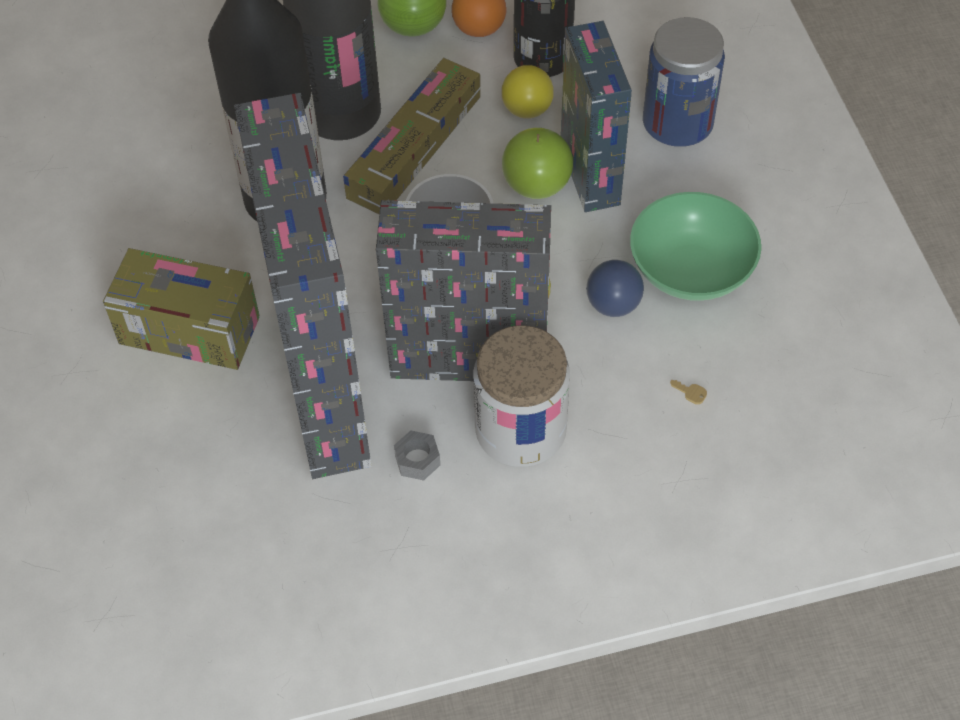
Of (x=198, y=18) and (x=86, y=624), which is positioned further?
(x=198, y=18)

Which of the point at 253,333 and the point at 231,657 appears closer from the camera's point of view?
the point at 231,657

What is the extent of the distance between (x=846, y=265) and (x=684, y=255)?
16.4cm

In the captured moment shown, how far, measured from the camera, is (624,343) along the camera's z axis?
153.5 centimetres

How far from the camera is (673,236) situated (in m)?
1.598

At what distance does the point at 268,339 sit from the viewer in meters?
1.544

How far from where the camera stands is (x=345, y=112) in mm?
1650

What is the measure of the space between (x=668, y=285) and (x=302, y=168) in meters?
0.454

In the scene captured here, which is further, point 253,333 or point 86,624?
point 253,333

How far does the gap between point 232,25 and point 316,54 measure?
0.179 metres

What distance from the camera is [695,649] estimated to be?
7.670 ft

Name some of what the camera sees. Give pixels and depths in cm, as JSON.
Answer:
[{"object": "jar", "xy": [521, 395], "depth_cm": 136.3}]

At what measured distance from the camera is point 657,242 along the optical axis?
5.221 feet

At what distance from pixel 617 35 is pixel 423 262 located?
0.539 m

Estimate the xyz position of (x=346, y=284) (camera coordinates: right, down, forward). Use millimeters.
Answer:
(-135, -76, 1579)

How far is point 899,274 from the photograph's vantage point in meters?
1.576

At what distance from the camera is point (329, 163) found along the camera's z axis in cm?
166.8

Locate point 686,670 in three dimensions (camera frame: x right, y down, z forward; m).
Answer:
(0.307, 0.462, 2.320)
